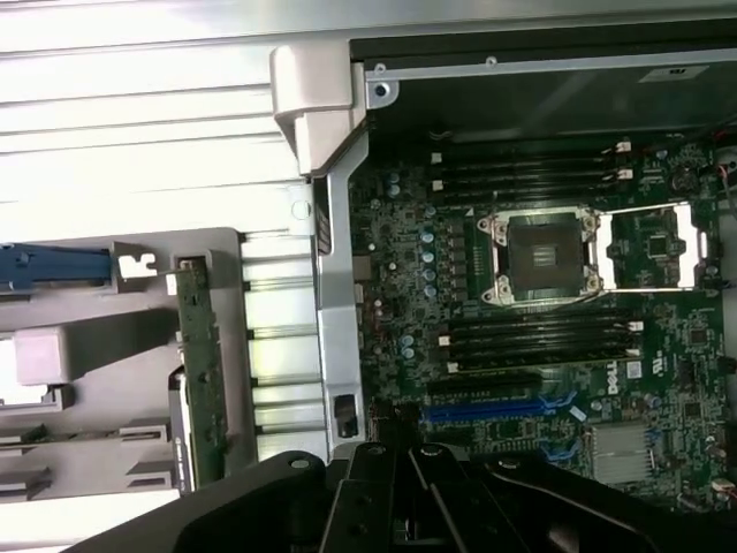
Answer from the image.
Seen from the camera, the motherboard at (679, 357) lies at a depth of 35.9 centimeters.
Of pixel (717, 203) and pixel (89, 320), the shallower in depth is pixel (89, 320).
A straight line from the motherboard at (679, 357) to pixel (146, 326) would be 41.3 centimeters long.
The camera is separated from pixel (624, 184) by 34.4 centimeters.
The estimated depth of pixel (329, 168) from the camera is 21.6 centimeters.
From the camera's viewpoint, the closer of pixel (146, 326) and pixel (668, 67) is pixel (668, 67).
